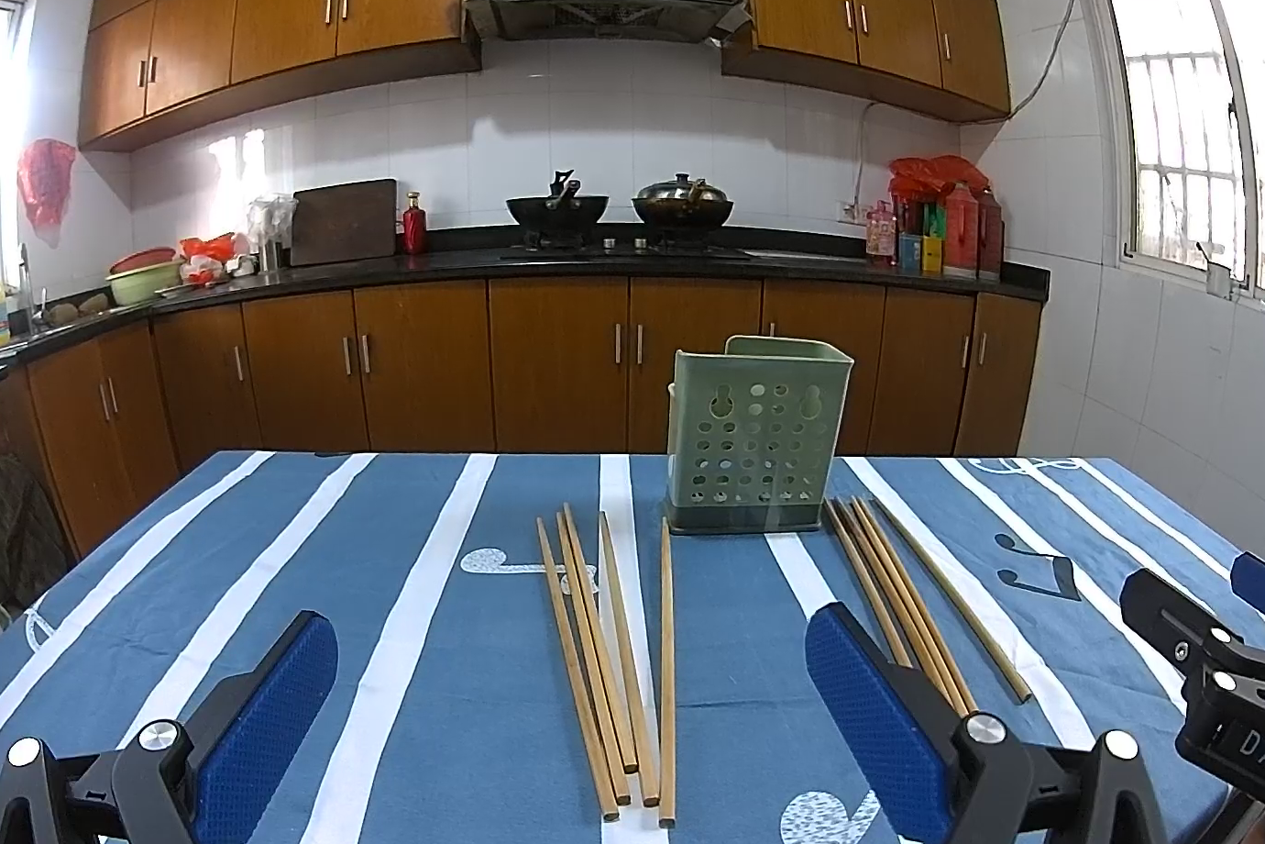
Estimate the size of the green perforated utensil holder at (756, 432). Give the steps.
Actual size ~ 15.8 cm
Opposite edges: (757, 534), (761, 336)
Size in the image = sqrt((761 - 757)**2 + (534 - 336)**2) = 198 px
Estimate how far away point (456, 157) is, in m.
1.814
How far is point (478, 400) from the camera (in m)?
1.571
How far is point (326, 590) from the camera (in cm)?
35.8
